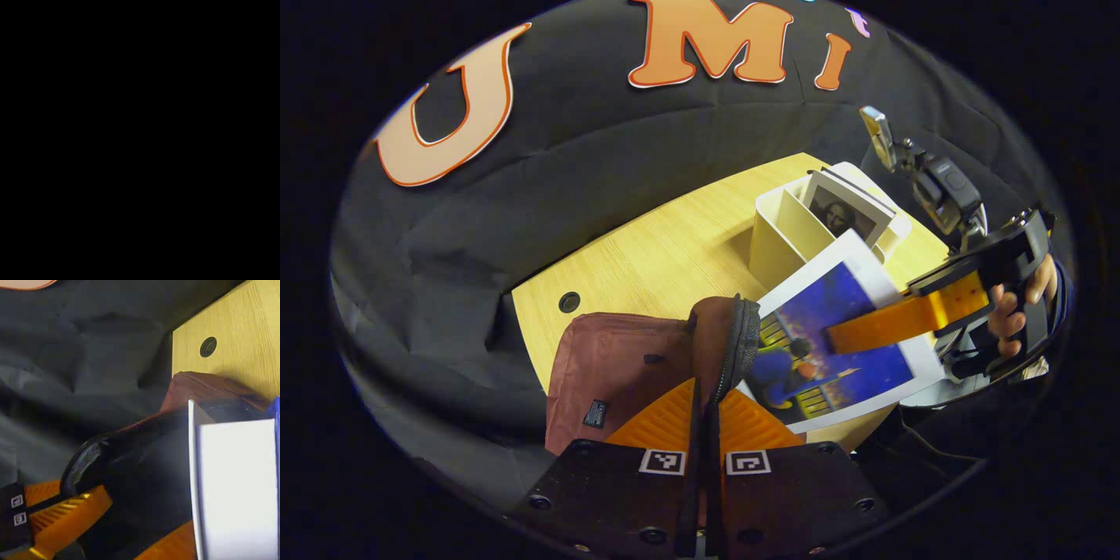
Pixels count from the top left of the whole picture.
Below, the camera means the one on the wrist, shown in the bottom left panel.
Q: Which is farther from the spot the photo was taken from, the spot at pixel (107, 294) or the blue-covered book at pixel (237, 525)?
A: the spot at pixel (107, 294)
Q: Range to the spot at pixel (164, 291)?
A: 51.4cm
Q: what's the real distance the blue-covered book at pixel (237, 525) to the spot at pixel (160, 392)
A: 66.7cm
Q: What's the depth of the spot at pixel (34, 303) in this frame?
A: 54.0cm
Q: Q: distance between the spot at pixel (32, 399) and the spot at pixel (116, 285)?
A: 42.4cm
Q: Depth ordering question: the spot at pixel (208, 312) in front of the spot at pixel (32, 399) relative to the camera? Write 1 for yes and 0 for no.
A: 1
